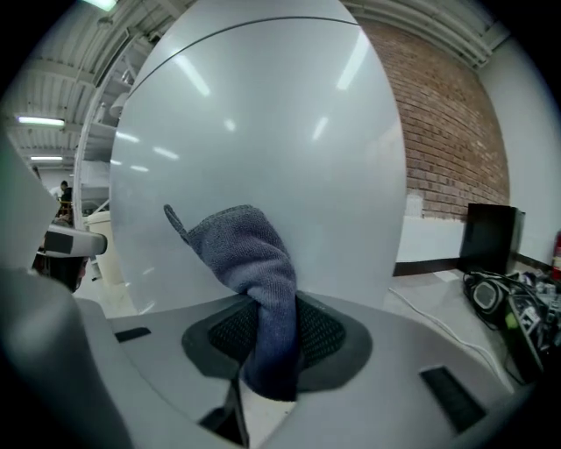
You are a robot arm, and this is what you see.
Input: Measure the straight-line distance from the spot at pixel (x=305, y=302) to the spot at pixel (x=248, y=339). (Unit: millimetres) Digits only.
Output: 50
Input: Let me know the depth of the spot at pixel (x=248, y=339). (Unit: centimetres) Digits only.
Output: 7.8
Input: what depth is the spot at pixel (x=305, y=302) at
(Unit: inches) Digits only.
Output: 3.4
